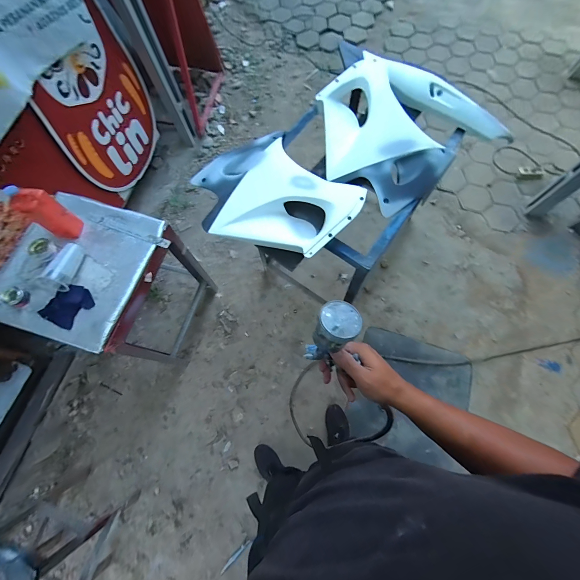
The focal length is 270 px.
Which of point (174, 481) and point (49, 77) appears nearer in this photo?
point (49, 77)

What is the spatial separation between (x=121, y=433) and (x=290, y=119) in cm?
230.8

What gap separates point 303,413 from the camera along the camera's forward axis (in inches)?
56.69

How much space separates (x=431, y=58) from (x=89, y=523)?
368.5 centimetres

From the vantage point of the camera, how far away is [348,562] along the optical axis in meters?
0.236

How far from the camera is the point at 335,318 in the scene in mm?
384

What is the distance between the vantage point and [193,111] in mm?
1771

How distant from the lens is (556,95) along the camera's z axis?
74.47 inches

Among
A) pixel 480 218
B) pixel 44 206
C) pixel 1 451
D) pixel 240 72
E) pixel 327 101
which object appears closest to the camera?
pixel 44 206

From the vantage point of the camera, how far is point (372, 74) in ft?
3.244

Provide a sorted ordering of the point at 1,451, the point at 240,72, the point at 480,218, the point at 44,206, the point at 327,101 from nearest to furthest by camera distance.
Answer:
the point at 44,206 < the point at 327,101 < the point at 1,451 < the point at 480,218 < the point at 240,72

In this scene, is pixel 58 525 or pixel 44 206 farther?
pixel 58 525

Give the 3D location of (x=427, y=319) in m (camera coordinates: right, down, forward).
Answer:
(0.806, 0.172, 1.596)

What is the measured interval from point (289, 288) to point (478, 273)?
1139mm

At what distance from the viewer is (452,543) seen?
21.6 cm

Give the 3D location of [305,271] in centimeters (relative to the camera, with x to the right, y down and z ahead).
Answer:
(9.6, -11.3, 165.0)

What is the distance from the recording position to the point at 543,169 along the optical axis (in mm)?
1765

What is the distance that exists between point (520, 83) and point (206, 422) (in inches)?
120.04

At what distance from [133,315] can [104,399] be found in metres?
0.870

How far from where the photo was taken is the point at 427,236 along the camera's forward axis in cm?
172.5

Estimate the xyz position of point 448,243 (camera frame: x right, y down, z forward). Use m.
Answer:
(0.992, -0.291, 1.705)

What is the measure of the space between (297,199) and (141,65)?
1302 mm
